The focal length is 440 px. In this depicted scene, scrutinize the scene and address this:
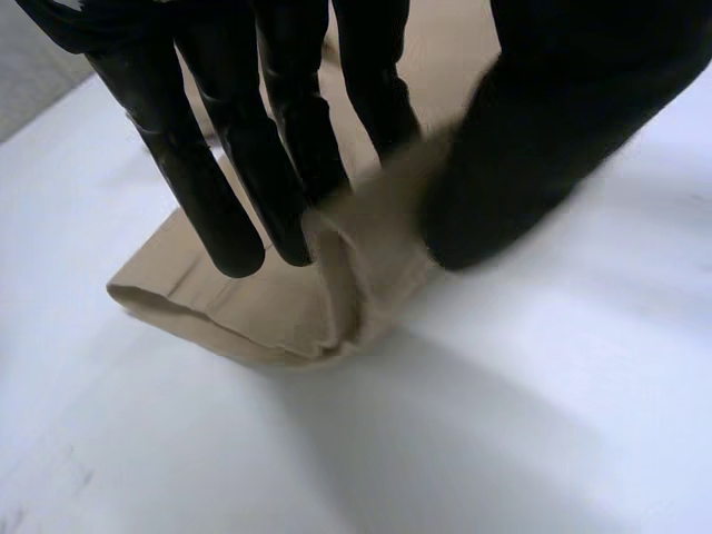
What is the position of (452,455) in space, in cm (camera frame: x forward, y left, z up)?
(18.0, -3.9, -7.7)

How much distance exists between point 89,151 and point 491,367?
467 millimetres

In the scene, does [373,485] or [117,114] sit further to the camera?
[117,114]

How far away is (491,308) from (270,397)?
4.62 inches

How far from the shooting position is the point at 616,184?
238 mm

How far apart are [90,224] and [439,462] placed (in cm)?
34.1

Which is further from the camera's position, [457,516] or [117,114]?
[117,114]

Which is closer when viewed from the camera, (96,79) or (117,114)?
(117,114)

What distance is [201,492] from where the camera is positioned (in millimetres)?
196

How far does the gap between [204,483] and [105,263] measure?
20.2 centimetres

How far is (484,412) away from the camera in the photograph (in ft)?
0.61

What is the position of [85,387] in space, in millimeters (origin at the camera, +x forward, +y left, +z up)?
(254, 160, -69)

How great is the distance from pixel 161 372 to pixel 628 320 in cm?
23.9

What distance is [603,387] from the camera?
181 mm

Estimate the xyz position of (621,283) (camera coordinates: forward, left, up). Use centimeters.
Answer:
(20.5, -12.5, -0.6)

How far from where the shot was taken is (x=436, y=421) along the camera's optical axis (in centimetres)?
19.0

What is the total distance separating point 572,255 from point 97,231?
0.35 m

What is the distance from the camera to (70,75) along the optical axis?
25.07 inches

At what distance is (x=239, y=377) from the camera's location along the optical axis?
228 mm

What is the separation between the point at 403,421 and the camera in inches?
7.61

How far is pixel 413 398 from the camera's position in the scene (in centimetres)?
19.8

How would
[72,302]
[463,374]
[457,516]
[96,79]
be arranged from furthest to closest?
[96,79], [72,302], [463,374], [457,516]

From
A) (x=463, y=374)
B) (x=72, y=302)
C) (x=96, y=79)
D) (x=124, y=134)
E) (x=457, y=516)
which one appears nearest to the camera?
(x=457, y=516)
